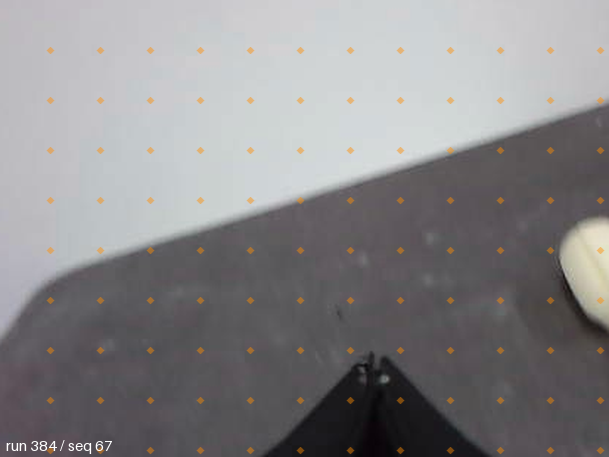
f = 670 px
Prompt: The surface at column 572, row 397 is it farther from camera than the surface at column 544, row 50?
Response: No

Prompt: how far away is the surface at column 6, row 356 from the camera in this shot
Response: 66.1 cm

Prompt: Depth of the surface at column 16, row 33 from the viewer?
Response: 71.1 cm

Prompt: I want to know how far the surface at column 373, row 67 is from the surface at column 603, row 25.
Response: 25.5 cm

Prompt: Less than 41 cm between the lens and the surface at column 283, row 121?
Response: No

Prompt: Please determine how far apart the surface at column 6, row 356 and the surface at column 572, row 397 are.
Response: 52.2 cm

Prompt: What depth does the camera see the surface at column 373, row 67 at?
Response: 72.0 cm

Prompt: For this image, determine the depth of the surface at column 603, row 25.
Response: 70.8 cm

